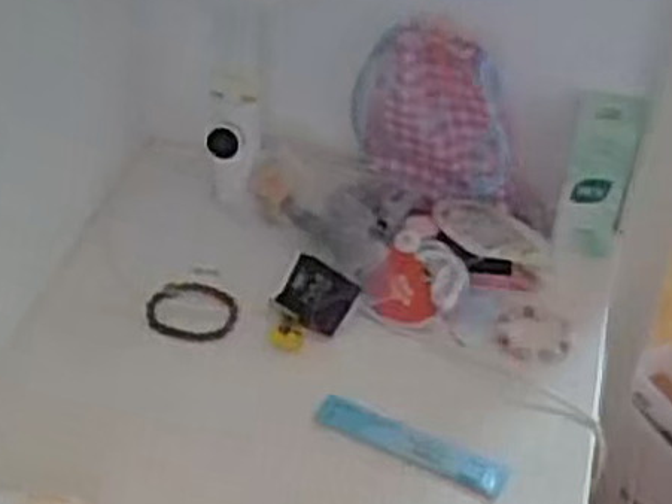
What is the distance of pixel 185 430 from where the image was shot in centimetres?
84.3

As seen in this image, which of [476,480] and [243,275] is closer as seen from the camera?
[476,480]

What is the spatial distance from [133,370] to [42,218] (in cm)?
14.3

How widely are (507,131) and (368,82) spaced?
13.0 cm

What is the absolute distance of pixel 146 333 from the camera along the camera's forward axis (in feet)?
3.056

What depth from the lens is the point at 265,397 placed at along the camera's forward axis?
34.26 inches

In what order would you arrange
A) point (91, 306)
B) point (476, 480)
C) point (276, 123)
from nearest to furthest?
point (476, 480), point (91, 306), point (276, 123)

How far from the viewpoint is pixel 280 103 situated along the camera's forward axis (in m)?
1.013

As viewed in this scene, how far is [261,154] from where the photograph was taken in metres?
1.015

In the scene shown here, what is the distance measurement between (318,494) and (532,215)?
1.178 feet

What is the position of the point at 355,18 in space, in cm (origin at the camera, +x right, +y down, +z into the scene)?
(1.7, -19.5, 94.2)

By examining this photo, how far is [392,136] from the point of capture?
101.8 cm

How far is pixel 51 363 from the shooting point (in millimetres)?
871

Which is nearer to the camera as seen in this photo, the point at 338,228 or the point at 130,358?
the point at 130,358

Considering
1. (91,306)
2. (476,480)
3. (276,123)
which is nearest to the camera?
(476,480)

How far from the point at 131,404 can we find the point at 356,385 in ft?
0.564

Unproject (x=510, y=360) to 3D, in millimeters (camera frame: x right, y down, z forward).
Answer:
(144, 89, 913)

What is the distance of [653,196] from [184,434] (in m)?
0.459

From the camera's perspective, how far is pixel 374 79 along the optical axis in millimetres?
988

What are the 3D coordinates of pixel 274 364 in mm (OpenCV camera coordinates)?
(-48, 90, 903)

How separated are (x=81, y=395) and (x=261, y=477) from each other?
0.150 m

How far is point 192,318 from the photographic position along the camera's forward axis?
3.110 ft

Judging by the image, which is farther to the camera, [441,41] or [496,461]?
[441,41]
